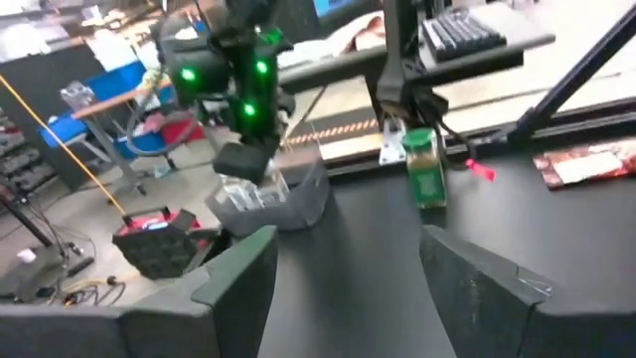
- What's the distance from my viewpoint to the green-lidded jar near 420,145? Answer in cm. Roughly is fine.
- 41 centimetres
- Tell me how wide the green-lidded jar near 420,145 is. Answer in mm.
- 41 millimetres
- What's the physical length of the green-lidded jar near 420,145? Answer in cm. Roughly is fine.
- 11 centimetres
